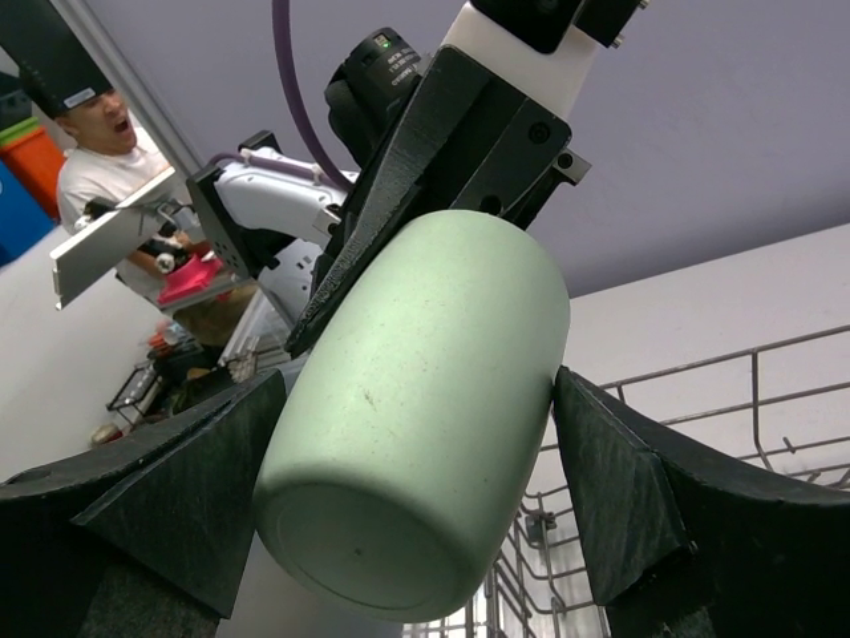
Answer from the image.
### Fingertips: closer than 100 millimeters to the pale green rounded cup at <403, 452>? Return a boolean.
true

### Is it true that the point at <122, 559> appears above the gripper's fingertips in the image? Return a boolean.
false

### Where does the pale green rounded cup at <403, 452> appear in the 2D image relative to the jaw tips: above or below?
below

